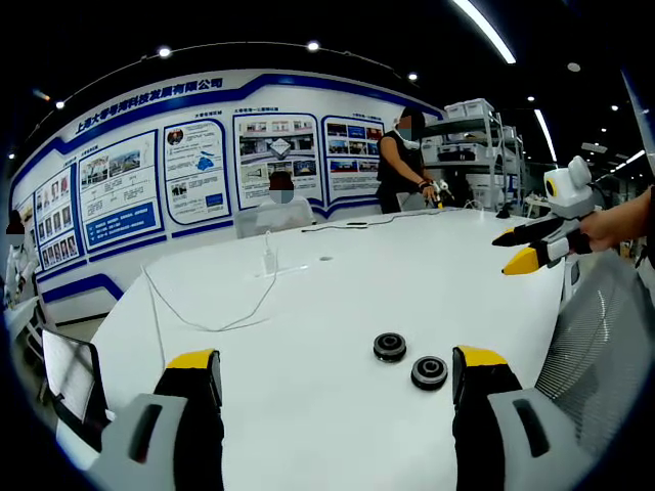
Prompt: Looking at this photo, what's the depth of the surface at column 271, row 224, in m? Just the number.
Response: 1.173

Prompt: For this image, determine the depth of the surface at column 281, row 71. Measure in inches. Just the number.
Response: 70.7

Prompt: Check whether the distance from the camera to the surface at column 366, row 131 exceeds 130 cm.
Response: yes

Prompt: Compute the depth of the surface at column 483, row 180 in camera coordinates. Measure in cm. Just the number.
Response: 251.9

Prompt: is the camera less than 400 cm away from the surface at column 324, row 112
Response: yes

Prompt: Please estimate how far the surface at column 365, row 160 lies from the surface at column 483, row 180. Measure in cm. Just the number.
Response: 180.0

